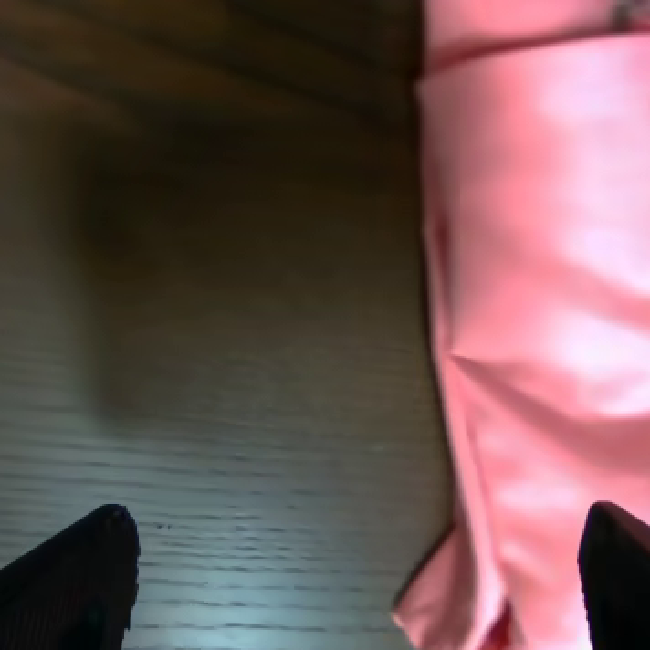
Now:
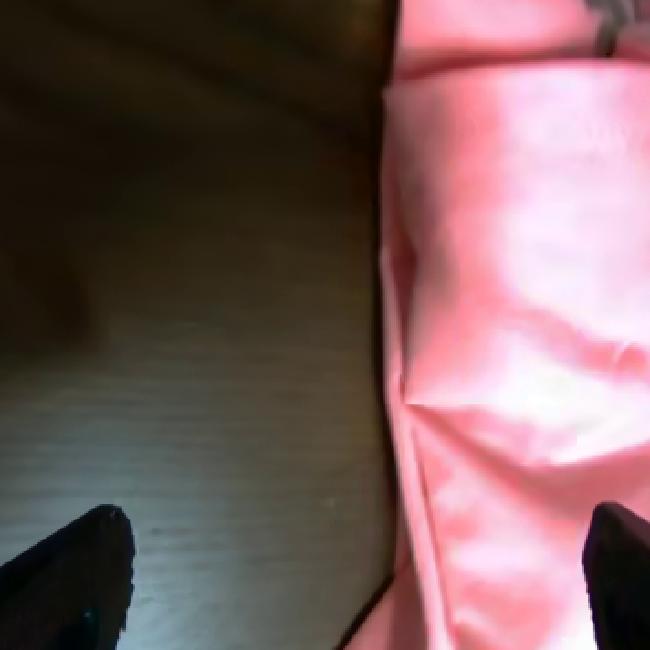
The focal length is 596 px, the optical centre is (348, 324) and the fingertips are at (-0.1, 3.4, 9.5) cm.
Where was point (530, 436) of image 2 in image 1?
[575, 388]
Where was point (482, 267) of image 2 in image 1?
[511, 230]
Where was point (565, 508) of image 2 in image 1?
[615, 459]
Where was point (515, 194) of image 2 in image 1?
[538, 161]
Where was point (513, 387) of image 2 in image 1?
[553, 341]
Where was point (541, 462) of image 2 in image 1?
[589, 413]
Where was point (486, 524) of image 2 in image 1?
[532, 469]
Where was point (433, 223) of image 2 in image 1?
[461, 193]
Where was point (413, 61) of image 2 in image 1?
[439, 54]
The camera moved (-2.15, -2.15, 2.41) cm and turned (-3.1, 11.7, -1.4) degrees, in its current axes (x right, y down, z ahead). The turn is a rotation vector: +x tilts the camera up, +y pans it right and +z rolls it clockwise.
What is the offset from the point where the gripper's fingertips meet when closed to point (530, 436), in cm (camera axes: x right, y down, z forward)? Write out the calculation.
Same point in image 1: (575, 388)
Lens distortion: small
Without the rotation = (575, 388) rotated by (3.1, -11.7, 1.4) degrees = (442, 357)
Shift in x = 442 - 530 = -88 px
Pixels from centre = 442 - 348 = 94 px
Depth = (focal length * move right - pixels from centre * move ahead) / shift = (596 * (-2.15) - 94 * 2.41) / (-88) = (-1281.4 - 226.54) / (-88) = -1507.94 / (-88) = 17.1 cm
Right of the camera = (x - centre x) * depth / focal length = (530 - 348) * 17.1 / 596 = 5.2 cm
Down from the camera = (y - centre y) * depth / focal length = (436 - 324) * 17.1 / 596 = 3.2 cm
From the fingertips = (right, down, depth) - fingertips = (5.2, 3.2, 17.1) - (-0.1, 3.4, 9.5) = (5.3, -0.2, 7.6) cm
Between the fingers? no
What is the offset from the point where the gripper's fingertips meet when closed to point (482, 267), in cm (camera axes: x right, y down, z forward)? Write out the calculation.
Same point in image 1: (511, 230)
Lens distortion: small
Without the rotation = (511, 230) rotated by (3.1, -11.7, 1.4) degrees = (389, 203)
Shift in x = 389 - 482 = -93 px
Pixels from centre = 389 - 348 = 41 px
Depth = (focal length * move right - pixels from centre * move ahead) / shift = (596 * (-2.15) - 41 * 2.41) / (-93) = (-1281.4 - 98.81) / (-93) = -1380.21 / (-93) = 14.8 cm
Right of the camera = (x - centre x) * depth / focal length = (482 - 348) * 14.8 / 596 = 3.3 cm
Down from the camera = (y - centre y) * depth / focal length = (267 - 324) * 14.8 / 596 = -1.4 cm
From the fingertips = (right, down, depth) - fingertips = (3.3, -1.4, 14.8) - (-0.1, 3.4, 9.5) = (3.4, -4.8, 5.3) cm
Between the fingers? no
